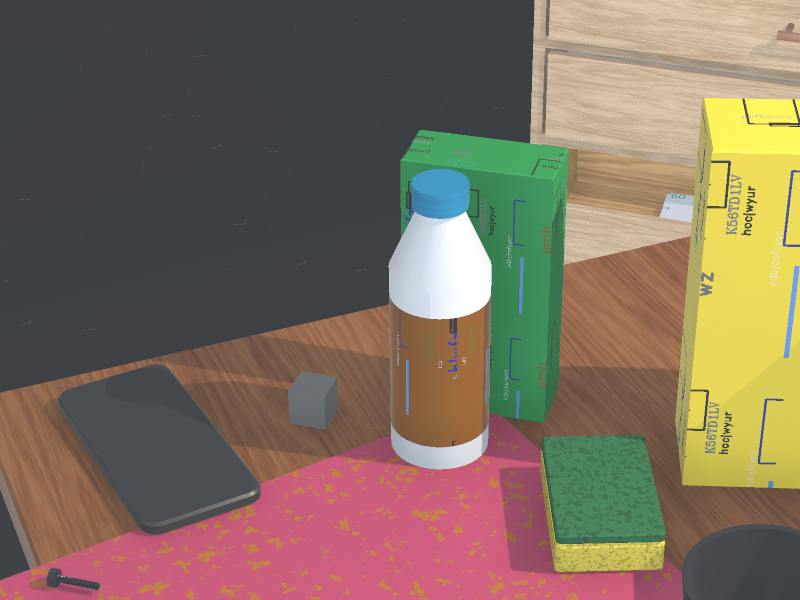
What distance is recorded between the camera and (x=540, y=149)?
1003 millimetres

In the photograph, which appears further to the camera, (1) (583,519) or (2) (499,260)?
(2) (499,260)

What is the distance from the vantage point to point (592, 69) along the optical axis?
221.6 cm

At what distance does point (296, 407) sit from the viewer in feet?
3.456

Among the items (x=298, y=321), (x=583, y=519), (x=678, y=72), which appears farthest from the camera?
(x=298, y=321)

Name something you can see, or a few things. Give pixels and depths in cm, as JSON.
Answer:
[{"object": "phone", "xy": [158, 449], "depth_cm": 102.4}, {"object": "block", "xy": [313, 400], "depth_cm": 104.7}]

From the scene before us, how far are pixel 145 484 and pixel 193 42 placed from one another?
7.505 ft

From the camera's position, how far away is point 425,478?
3.324 ft

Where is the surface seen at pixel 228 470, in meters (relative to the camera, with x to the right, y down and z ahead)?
(-0.093, 0.092, 1.007)

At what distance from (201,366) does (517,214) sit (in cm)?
23.3

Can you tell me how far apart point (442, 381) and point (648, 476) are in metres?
0.119

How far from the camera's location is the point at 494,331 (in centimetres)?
103.5

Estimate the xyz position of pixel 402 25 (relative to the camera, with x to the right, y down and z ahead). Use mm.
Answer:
(4, -482, 3262)

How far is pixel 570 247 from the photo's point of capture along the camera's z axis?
2197 mm

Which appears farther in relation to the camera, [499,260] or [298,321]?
[298,321]

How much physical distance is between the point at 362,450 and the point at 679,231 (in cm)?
116.4

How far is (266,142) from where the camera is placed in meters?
2.884

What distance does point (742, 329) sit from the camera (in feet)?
3.125
